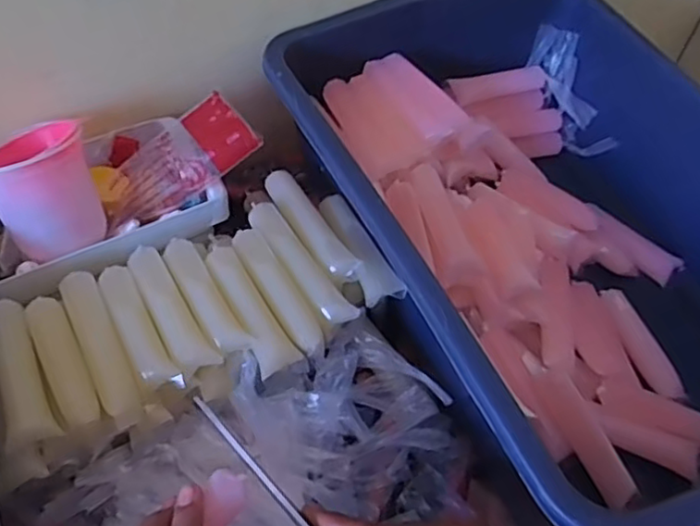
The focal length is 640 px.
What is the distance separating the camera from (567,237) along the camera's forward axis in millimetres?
564

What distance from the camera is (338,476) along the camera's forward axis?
460mm

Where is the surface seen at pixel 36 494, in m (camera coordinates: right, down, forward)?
(-0.219, 0.161, 0.445)

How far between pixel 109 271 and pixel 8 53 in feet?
0.562

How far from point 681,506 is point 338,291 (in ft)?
0.847

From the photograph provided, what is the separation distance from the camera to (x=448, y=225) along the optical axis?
530 millimetres

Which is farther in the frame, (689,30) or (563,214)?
(689,30)

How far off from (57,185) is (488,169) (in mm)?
394

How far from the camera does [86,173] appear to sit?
1.596ft

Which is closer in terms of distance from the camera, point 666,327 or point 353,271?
point 353,271

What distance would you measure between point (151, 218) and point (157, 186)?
26 millimetres

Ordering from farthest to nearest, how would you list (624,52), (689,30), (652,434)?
(689,30) → (624,52) → (652,434)

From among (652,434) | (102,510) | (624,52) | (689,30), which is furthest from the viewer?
(689,30)

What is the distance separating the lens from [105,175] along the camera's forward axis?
53.9 cm

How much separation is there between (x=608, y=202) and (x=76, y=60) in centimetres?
53.6

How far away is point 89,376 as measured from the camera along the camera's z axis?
0.428m

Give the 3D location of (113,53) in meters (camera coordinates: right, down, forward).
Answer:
(-0.186, -0.164, 0.501)

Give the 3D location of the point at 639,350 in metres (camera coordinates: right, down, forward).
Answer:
(0.248, 0.075, 0.555)

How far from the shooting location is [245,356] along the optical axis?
0.457 metres

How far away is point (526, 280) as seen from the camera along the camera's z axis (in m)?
0.531

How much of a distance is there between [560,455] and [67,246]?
409 mm

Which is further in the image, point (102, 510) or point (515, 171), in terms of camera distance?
point (515, 171)

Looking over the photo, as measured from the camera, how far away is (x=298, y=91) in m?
0.523
